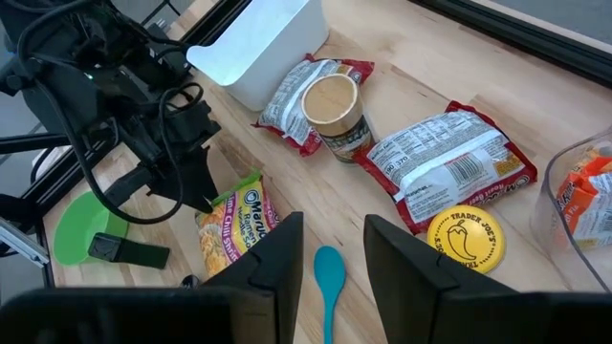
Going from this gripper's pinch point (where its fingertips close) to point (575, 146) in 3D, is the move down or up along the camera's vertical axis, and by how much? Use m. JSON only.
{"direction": "up", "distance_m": 0.038}

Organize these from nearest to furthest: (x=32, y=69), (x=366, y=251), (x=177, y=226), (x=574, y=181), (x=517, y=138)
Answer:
1. (x=366, y=251)
2. (x=574, y=181)
3. (x=32, y=69)
4. (x=517, y=138)
5. (x=177, y=226)

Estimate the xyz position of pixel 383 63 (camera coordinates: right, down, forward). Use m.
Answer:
(0.107, -0.154, 0.432)

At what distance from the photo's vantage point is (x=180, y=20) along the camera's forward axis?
0.68m

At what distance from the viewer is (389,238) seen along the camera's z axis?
3.20 inches

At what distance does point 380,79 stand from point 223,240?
0.29 metres

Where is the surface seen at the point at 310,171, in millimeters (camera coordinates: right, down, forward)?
(5, -4, 413)

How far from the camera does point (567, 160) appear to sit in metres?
0.21

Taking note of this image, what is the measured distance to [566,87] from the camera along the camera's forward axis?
33.0 centimetres

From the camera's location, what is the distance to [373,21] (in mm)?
467

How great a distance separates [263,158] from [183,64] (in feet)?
0.92

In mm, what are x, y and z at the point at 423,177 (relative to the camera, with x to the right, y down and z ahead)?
(109, 3, 292)

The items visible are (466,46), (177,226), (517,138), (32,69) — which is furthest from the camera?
(177,226)

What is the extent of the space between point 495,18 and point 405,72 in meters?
0.12

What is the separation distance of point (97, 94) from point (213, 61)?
0.758 feet

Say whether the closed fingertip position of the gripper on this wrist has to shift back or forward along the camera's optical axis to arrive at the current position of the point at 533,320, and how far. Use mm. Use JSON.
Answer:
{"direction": "back", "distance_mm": 72}

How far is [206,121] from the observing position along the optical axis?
0.39m

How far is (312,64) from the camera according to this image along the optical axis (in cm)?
43.8

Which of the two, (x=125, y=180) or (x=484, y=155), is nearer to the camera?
(x=484, y=155)

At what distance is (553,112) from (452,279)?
362 millimetres

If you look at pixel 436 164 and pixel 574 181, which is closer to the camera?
pixel 574 181

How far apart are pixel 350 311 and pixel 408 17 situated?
402mm

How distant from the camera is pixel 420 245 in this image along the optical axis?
78 millimetres

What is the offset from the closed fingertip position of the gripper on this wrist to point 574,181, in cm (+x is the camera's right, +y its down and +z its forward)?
(17.2, -1.4, 10.1)

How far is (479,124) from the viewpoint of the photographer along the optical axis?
31.2 centimetres

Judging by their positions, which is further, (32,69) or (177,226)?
(177,226)

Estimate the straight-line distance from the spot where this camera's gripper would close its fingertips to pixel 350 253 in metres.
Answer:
0.26
